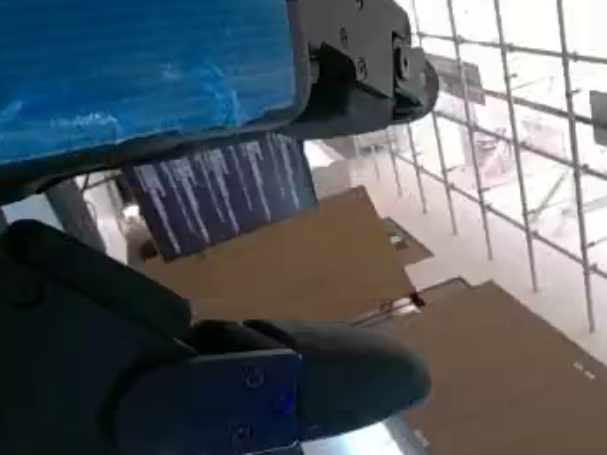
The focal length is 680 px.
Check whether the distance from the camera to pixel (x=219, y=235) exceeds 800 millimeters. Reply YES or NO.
YES
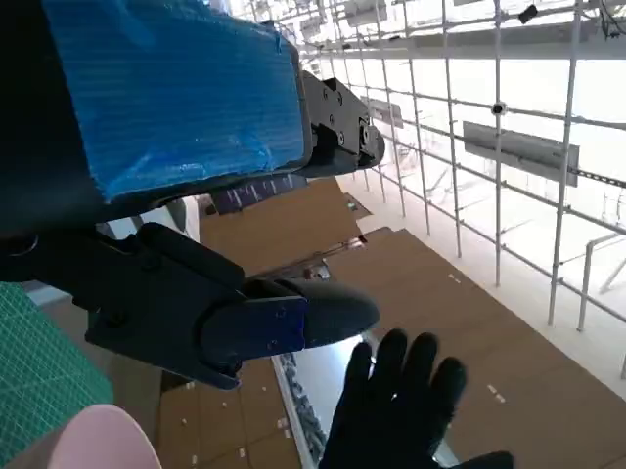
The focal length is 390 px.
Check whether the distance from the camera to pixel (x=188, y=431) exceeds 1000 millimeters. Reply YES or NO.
YES
